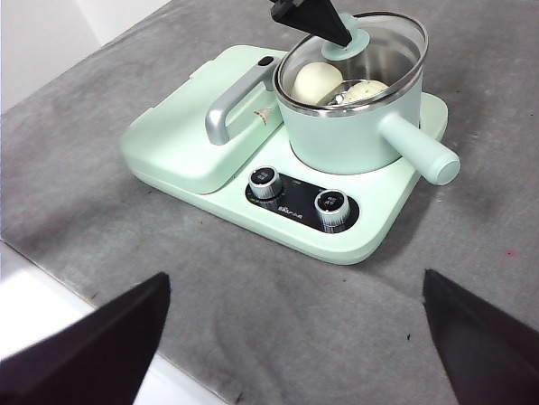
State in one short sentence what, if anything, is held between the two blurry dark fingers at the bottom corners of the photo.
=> Nothing is held between those two fingers.
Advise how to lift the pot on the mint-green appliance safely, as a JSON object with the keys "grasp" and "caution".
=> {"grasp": "Grip the pot's long side handle firmly and lift it level.", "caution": "Treat the pot and its contents as possibly hot, and do not tip it."}
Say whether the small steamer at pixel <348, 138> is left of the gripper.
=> nope
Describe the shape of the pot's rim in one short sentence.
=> The pot's rim is round.
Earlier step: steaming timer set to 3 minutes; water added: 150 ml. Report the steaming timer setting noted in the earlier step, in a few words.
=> 3 minutes
